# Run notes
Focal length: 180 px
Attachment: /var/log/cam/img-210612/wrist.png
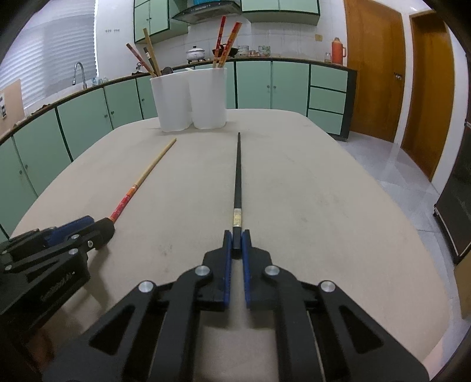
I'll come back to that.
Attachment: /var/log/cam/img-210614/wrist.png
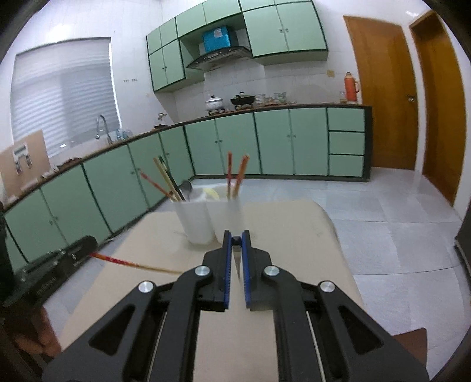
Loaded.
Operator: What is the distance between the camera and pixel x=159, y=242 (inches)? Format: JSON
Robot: {"value_in": 17.4}
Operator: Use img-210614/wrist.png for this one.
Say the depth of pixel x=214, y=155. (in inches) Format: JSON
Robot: {"value_in": 84.6}
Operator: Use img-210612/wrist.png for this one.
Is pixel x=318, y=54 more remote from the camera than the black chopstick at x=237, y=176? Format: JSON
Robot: {"value": true}
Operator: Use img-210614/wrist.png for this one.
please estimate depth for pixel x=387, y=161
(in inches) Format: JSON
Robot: {"value_in": 67.4}
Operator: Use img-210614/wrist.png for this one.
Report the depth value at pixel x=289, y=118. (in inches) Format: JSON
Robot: {"value_in": 62.4}
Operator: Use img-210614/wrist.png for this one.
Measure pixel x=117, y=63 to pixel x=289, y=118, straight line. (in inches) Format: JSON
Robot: {"value_in": 89.6}
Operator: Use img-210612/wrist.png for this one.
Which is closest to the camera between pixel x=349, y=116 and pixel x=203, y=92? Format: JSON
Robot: {"value": "pixel x=203, y=92"}
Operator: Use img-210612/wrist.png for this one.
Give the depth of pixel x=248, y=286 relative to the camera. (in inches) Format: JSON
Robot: {"value_in": 3.0}
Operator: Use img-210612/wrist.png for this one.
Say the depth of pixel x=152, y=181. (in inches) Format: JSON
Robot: {"value_in": 7.8}
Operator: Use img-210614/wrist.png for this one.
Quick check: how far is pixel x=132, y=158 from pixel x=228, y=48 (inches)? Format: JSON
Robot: {"value_in": 60.5}
